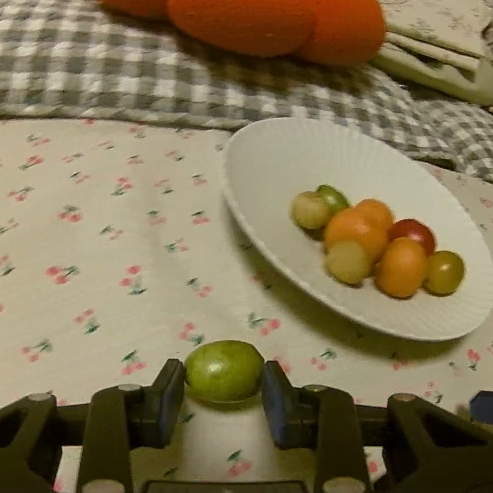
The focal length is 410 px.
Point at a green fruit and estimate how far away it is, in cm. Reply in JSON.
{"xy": [223, 371], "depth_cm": 14.7}
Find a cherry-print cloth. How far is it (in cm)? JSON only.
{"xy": [8, 261], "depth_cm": 21.1}
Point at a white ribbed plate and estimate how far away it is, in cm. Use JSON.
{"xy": [273, 161], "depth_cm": 29.2}
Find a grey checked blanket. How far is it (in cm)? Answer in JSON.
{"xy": [8, 51], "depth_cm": 27.7}
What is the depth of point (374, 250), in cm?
24.1
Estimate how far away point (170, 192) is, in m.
0.28
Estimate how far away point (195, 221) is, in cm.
26.7
